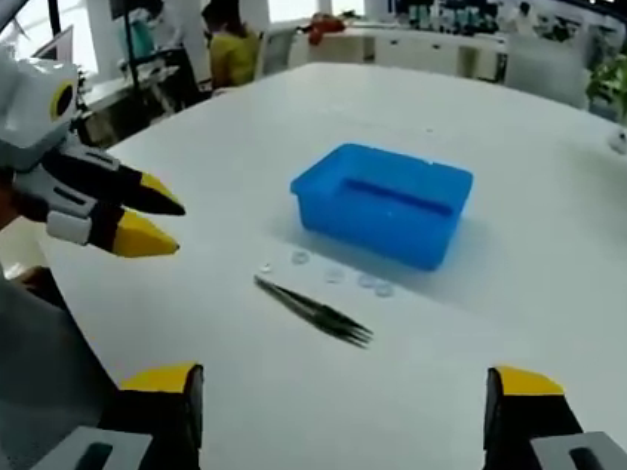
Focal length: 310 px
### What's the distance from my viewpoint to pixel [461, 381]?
approx. 192 millimeters

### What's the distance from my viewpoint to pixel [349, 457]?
approx. 164 millimeters

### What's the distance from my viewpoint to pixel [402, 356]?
approx. 217 millimeters

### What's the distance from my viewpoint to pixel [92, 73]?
approx. 3026 millimeters

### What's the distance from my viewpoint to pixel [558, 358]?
approx. 183 millimeters

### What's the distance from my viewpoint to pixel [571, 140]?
approx. 486 millimeters

